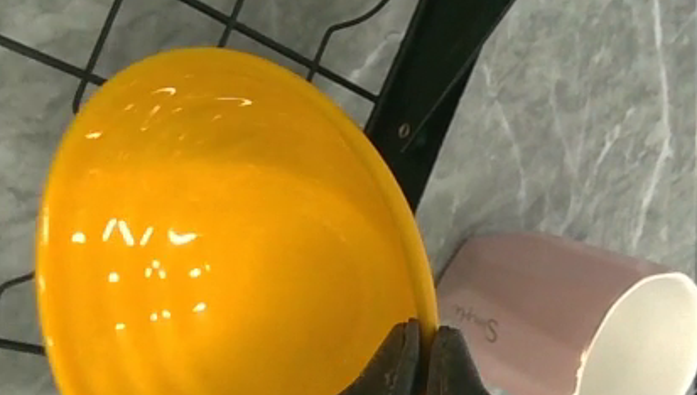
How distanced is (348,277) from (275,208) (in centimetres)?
2.7

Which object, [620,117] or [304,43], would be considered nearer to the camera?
[304,43]

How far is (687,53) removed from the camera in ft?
1.427

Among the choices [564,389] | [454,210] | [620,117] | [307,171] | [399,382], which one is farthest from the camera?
[620,117]

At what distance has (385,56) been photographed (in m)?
0.306

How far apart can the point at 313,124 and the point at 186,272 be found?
0.062m

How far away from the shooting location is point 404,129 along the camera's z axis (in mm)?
275

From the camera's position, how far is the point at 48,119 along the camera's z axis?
26.8cm

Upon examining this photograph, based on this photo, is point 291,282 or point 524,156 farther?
point 524,156

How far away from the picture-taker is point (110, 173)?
199 millimetres

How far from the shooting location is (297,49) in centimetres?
29.0

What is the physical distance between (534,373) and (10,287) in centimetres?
19.7

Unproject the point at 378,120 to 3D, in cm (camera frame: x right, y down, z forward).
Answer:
(1.3, -3.0, 29.8)

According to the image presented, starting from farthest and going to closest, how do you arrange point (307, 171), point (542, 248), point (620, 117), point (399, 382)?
point (620, 117) > point (542, 248) > point (307, 171) > point (399, 382)

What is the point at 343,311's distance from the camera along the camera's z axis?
0.640ft

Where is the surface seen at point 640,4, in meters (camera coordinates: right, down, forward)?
(0.166, -0.110, 0.405)

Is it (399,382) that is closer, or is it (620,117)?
(399,382)

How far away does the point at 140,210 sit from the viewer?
204 millimetres

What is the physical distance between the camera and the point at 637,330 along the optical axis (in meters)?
0.328

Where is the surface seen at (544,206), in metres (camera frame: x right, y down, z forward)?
(0.109, 0.005, 0.398)

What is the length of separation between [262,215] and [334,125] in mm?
46

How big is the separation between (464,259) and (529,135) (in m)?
0.078

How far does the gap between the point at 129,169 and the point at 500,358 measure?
0.181m
